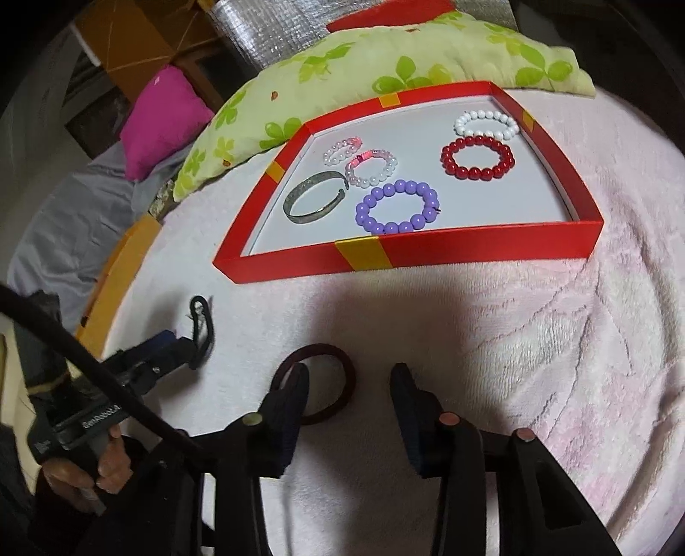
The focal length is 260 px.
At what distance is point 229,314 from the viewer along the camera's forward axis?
0.20 meters

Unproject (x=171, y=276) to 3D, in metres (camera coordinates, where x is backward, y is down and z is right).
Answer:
(-0.309, -0.035, -0.247)

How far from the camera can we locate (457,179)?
6.63 inches

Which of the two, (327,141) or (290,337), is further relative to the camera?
(327,141)

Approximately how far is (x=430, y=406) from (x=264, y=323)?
0.433ft

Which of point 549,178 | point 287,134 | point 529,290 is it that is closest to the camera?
point 529,290

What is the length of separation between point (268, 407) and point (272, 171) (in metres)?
0.26

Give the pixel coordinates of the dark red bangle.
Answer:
[315, 385]

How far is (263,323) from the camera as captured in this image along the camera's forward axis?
181 millimetres

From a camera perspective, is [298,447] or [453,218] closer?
[298,447]

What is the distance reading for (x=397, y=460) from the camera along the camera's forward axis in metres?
0.10

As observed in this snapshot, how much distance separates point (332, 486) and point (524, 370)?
0.11m

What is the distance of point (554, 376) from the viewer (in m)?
0.09

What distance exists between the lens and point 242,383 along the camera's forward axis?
6.41 inches

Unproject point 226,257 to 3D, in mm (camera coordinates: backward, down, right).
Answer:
(-204, -37, -102)

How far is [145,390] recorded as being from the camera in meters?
0.14

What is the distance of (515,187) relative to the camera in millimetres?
145

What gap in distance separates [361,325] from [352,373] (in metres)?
0.03
